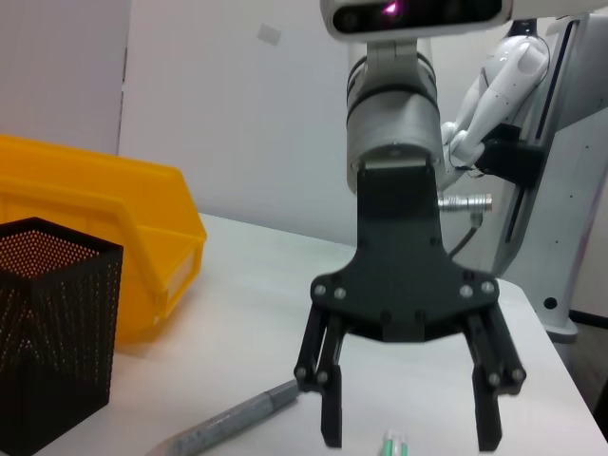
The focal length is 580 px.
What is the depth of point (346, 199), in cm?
82.9
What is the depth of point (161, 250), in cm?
53.4
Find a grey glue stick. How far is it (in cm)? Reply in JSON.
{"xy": [233, 420], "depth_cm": 36.6}
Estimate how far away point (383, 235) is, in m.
0.285
